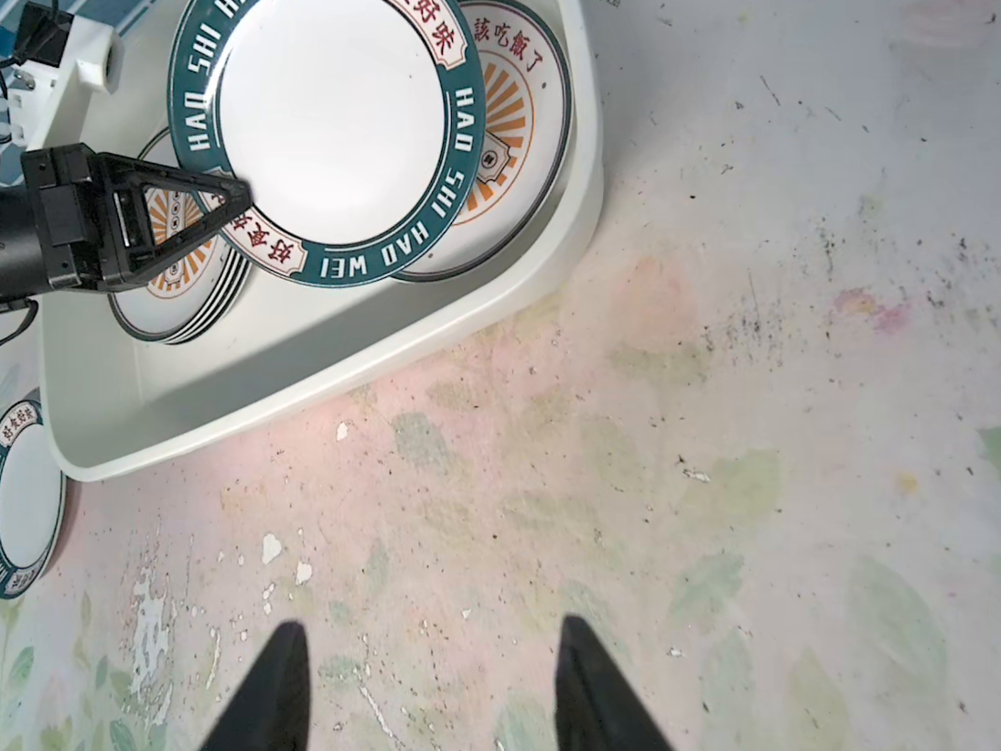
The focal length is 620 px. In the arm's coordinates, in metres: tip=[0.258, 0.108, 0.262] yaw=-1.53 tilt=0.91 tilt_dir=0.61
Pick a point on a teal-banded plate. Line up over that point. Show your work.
Teal-banded plate: at (323, 71)
Going straight down, the gripper lands at: (717, 528)
Gap right in the image: about -0.150 m
Gap up in the image: about 0.223 m
Image right, in the arm's axes = (cos(yaw), sin(yaw)) = (cos(-1.53), sin(-1.53)) = (0.041, -0.999)
Image up, in the arm's axes = (-sin(yaw), cos(yaw)) = (0.999, 0.041)
Move = gap right * image right + gap up * image up = -0.150 * (0.041, -0.999) + 0.223 * (0.999, 0.041) = (0.217, 0.159) m
Goal = tip + move = (0.258, 0.108) + (0.217, 0.159) = (0.475, 0.267) m
Length of the move = sqrt(0.217^2 + 0.159^2) = 0.269 m
Lined up before the move (within 0.02 m)? 0.269 >= 0.02, so no
